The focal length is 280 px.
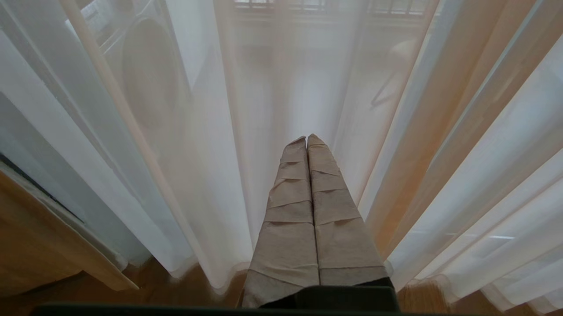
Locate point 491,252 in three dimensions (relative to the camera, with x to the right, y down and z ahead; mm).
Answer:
(640, 286, 856)

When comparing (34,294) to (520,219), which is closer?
(520,219)

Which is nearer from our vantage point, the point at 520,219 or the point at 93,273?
the point at 520,219

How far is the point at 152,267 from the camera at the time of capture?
112.9cm

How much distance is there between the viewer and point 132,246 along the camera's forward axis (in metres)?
1.046

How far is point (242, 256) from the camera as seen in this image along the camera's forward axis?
1.039 meters

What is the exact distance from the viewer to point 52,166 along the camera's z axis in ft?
2.401

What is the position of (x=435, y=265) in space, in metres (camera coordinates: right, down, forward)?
(0.552, 0.384, 1.010)

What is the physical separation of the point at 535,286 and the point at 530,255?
29.3 cm

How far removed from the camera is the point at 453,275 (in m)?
1.016

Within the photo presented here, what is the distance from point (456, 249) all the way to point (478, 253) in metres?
0.061

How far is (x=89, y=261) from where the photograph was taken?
3.328ft

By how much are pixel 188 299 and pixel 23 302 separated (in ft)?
2.041

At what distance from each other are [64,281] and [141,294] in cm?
32.4

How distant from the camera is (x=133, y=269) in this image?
1109 millimetres

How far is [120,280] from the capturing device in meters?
1.085
